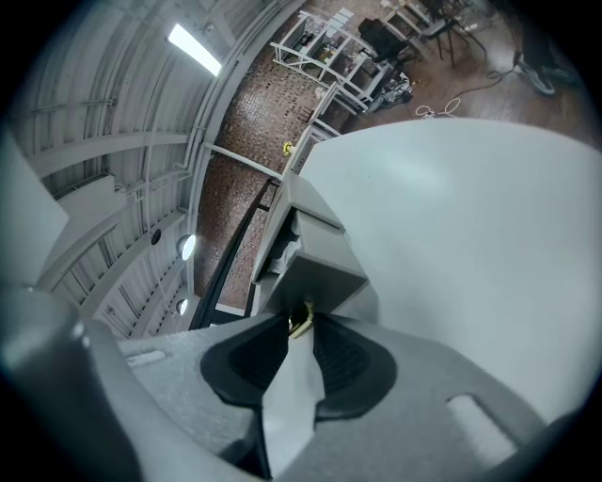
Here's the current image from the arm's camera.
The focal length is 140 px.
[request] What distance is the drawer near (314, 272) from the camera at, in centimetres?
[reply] 8
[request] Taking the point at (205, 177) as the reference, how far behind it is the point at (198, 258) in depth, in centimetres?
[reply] 95
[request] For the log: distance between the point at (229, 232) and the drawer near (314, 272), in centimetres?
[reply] 350
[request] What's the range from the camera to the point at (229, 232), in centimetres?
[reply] 312
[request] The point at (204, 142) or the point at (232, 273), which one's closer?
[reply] point at (204, 142)
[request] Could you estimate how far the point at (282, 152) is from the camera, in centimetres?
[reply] 243
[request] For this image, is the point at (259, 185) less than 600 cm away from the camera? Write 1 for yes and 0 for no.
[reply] 1
